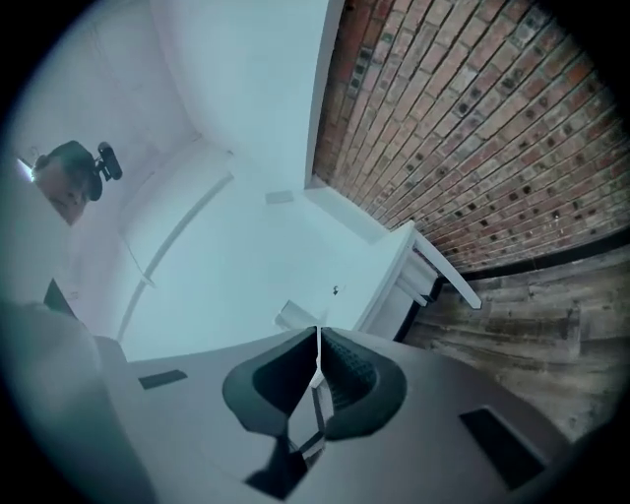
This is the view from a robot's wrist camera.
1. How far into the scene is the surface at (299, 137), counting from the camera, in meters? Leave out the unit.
0.657
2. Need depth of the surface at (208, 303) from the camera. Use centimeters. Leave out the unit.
89.4
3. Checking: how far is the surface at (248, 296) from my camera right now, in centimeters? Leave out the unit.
94.9
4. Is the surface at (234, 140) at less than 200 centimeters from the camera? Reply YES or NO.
YES
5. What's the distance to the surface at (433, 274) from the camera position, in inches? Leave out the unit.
39.9
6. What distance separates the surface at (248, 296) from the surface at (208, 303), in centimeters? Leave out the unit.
32.0
